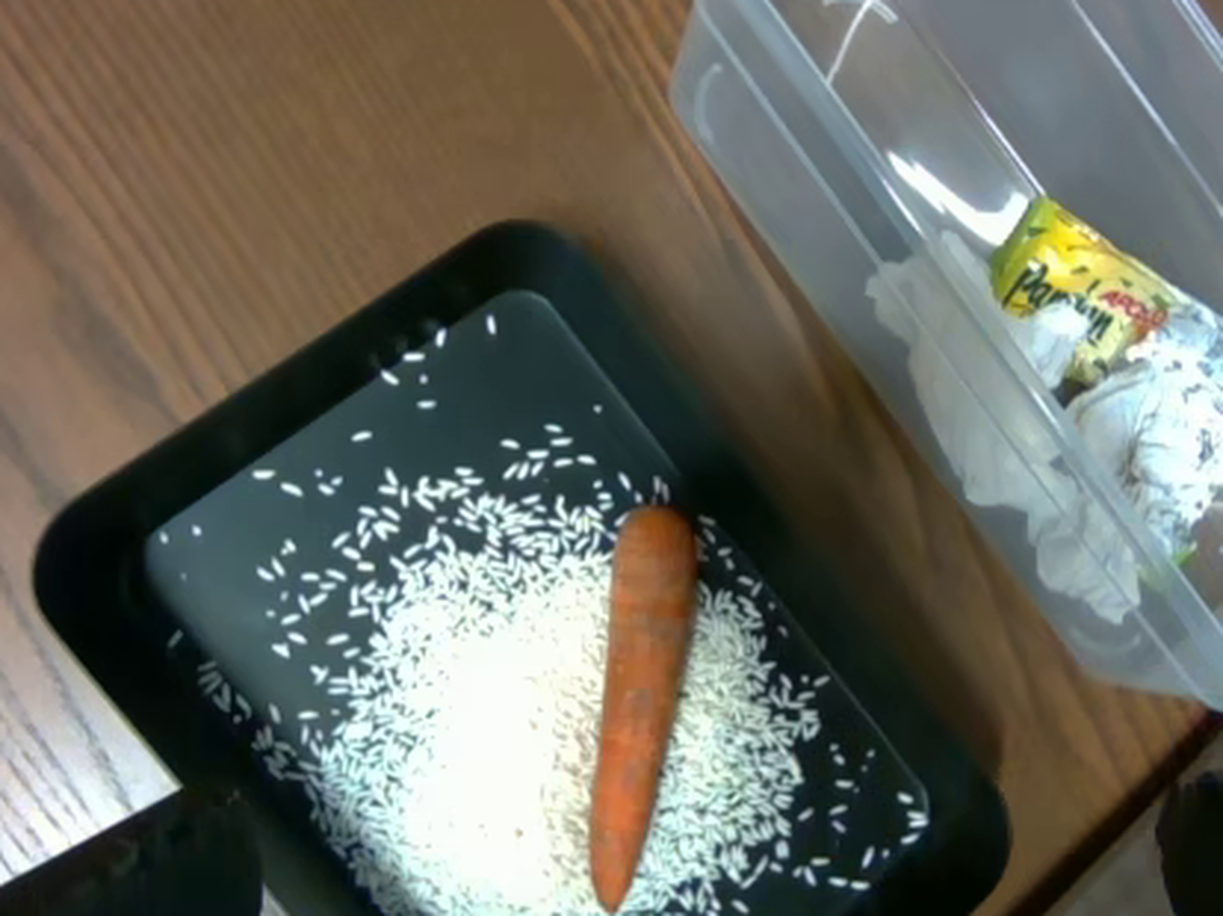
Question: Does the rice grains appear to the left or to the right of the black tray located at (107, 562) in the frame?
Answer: right

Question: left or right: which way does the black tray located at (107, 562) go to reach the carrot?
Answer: right

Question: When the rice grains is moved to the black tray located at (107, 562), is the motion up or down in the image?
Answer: up

